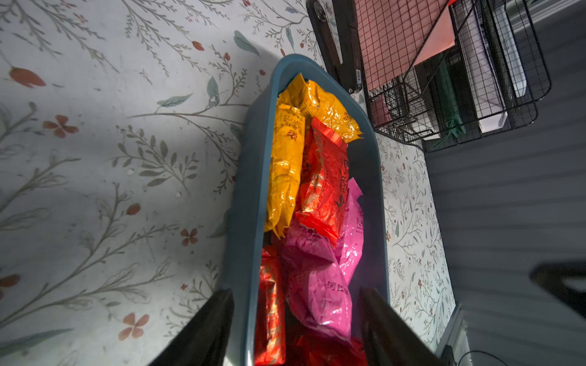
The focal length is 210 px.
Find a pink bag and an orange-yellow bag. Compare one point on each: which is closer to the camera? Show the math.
Pink bag: at (349, 247), depth ≈ 18.0 cm
Orange-yellow bag: at (287, 132), depth ≈ 15.0 cm
Comparison: 15.0 < 18.0
Closer to the camera: orange-yellow bag
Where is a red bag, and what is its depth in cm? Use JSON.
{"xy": [322, 195], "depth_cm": 15.3}
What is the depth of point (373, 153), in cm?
23.8
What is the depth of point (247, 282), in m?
0.11
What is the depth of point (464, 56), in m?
0.44
